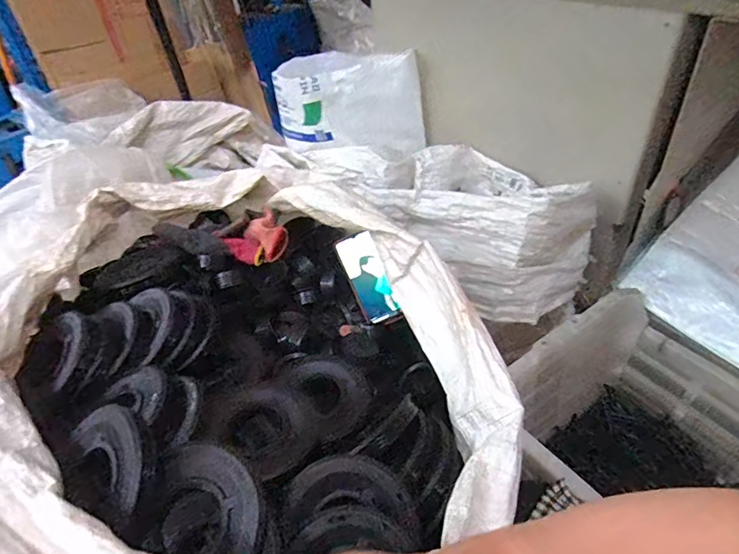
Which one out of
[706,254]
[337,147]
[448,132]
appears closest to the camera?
[706,254]

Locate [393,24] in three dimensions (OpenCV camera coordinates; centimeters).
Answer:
(6.9, -71.9, 135.2)

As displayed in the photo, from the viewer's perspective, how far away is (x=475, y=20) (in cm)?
115.7

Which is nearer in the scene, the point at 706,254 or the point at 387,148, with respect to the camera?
the point at 706,254

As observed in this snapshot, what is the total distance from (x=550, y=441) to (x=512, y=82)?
0.84 metres

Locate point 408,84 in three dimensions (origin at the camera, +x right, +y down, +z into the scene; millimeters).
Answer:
(105, -515, 1273)

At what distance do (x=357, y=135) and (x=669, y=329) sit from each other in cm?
83.2

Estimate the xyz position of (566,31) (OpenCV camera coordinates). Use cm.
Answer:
(41.2, -51.2, 99.3)

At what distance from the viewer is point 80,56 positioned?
1.82m

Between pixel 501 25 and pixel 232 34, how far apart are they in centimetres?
137.3

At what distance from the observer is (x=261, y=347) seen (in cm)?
69.0

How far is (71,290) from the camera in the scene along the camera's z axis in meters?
0.69

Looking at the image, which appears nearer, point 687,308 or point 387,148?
point 687,308

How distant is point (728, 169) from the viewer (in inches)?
39.79

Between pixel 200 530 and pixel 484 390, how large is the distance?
1.008ft

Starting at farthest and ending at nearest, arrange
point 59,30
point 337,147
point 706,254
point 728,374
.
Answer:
point 59,30 > point 337,147 > point 706,254 > point 728,374

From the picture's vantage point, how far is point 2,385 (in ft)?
1.66

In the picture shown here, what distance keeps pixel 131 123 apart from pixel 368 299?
1.10 metres

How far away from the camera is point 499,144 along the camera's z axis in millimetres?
1292

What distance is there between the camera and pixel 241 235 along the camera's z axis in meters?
0.81

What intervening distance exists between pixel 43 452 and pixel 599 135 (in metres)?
1.10

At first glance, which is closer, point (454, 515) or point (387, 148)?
point (454, 515)

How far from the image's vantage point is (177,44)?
1.95 meters
